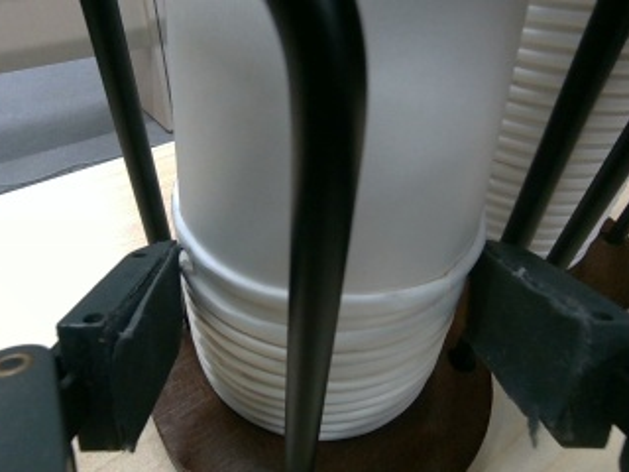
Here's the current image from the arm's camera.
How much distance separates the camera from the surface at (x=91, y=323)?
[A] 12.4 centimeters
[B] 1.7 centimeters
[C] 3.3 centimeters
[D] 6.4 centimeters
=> D
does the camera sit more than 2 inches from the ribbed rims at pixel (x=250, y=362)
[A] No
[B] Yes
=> B
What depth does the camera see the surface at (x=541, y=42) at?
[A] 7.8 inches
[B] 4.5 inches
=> B
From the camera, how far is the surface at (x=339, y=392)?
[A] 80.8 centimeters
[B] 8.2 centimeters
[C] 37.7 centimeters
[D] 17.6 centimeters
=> B
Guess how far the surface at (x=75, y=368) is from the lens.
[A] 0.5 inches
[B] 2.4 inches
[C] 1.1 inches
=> B
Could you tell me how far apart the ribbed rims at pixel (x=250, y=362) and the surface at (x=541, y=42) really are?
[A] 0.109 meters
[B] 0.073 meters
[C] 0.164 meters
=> A
